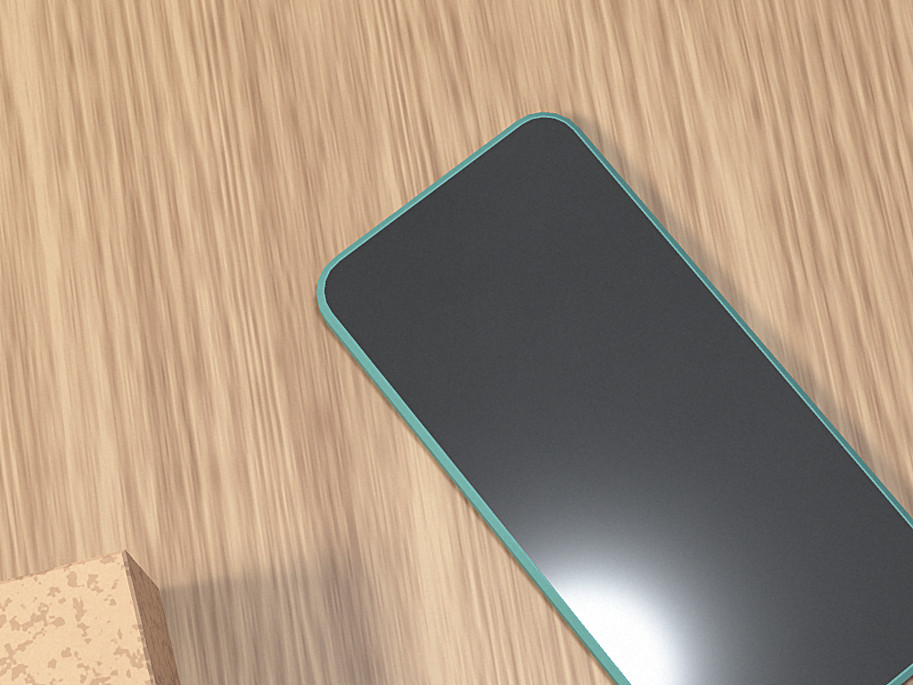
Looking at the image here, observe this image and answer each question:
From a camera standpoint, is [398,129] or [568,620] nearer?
[568,620]

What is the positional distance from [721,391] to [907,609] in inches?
2.59

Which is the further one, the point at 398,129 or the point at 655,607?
the point at 398,129

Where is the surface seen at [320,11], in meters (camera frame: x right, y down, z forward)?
(-0.034, -0.083, 0.574)

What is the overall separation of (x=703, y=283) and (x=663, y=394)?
29 mm

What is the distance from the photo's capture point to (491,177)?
1.816 ft

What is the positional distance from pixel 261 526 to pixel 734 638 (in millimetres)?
113

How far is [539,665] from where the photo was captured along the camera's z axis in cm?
53.2

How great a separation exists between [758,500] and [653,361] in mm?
41

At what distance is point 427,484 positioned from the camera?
54.3 cm

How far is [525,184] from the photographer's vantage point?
55.3 centimetres

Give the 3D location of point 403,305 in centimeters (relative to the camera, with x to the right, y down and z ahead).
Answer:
(-1.3, -0.9, 54.6)

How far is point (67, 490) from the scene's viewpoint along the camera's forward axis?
1.781 ft

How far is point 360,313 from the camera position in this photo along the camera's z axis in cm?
54.5

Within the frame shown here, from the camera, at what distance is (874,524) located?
53.1cm

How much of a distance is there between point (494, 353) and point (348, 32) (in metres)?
0.093

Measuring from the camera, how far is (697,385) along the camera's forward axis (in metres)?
0.540

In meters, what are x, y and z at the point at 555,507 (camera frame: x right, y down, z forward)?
(0.023, 0.038, 0.533)

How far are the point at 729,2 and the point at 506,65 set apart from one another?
0.191 feet

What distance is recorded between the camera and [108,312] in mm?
554
